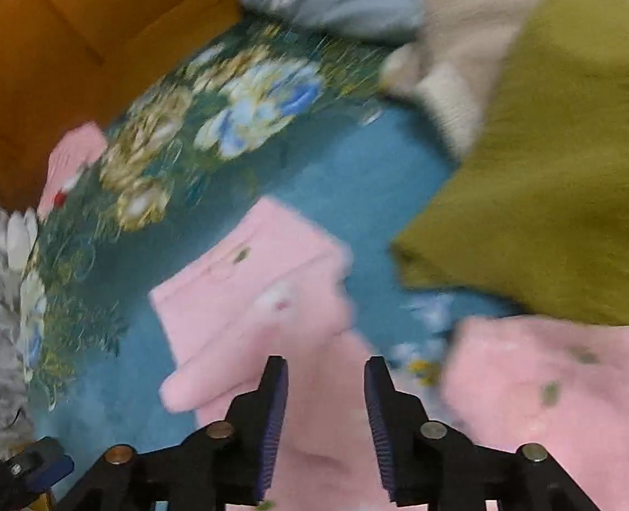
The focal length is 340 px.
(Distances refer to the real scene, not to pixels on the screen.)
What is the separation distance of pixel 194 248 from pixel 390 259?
20.4 cm

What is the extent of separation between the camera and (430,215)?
239mm

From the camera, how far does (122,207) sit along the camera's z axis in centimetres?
43.8

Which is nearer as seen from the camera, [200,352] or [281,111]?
[200,352]

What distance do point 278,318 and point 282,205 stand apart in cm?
12.0

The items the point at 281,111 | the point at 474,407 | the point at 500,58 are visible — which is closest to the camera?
the point at 474,407

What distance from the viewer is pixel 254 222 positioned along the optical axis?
330 millimetres

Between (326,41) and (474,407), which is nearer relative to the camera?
(474,407)

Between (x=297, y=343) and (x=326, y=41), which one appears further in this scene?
(x=326, y=41)

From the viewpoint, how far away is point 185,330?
0.987 ft

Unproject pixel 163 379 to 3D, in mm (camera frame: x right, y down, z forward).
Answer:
(-147, 119, 291)

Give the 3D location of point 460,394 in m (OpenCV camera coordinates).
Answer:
(0.091, 0.086, 0.186)

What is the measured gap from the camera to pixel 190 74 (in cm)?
55.3

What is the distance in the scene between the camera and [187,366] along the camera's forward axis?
26.3 centimetres

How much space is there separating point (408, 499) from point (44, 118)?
79.4 cm

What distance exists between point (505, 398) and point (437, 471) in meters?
0.150

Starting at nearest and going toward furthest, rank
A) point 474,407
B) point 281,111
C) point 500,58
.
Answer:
point 474,407, point 500,58, point 281,111

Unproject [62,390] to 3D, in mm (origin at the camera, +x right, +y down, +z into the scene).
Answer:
(-338, 176, 336)

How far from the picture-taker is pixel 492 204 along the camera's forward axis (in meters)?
0.201

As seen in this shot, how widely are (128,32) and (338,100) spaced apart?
497mm

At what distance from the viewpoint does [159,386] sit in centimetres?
29.0

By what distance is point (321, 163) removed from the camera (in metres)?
0.335

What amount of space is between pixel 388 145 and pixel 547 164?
17.1 centimetres
